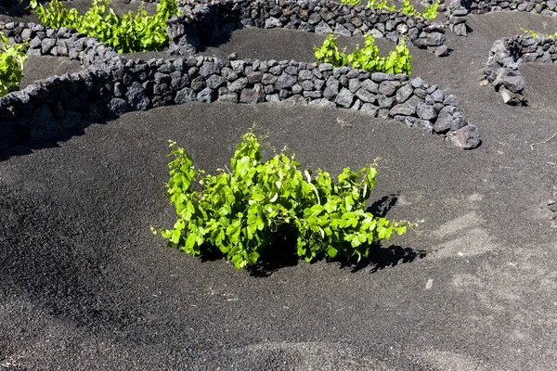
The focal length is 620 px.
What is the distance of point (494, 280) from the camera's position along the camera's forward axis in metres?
6.49

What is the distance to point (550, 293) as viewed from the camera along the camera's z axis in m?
6.21

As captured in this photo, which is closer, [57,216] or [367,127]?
[57,216]

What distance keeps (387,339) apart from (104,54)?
8.38 m

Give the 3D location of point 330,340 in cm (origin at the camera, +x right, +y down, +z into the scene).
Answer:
(47, 140, 557)

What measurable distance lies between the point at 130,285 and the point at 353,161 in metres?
4.34

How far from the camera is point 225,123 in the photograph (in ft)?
34.7

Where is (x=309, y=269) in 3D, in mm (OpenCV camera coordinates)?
(347, 939, 6906)

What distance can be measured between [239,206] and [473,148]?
4.88m

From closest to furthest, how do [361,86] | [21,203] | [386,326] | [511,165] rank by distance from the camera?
[386,326] < [21,203] < [511,165] < [361,86]

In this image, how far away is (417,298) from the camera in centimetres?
628

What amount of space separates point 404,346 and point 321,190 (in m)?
2.06

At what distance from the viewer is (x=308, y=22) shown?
52.5 ft

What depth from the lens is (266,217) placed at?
6.36 meters

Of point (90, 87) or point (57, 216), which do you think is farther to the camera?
point (90, 87)

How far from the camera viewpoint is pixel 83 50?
1246 centimetres

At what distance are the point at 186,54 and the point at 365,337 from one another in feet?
30.8

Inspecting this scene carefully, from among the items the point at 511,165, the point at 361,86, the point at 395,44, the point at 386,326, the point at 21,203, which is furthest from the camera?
the point at 395,44

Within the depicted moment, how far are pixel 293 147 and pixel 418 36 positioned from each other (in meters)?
7.06

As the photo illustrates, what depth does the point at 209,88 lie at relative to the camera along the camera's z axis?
11.2 metres

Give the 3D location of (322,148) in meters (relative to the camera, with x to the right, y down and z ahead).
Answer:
(0.71, -0.59, 9.97)

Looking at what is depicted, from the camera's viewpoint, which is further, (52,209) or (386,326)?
(52,209)

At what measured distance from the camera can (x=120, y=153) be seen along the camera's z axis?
30.1 feet
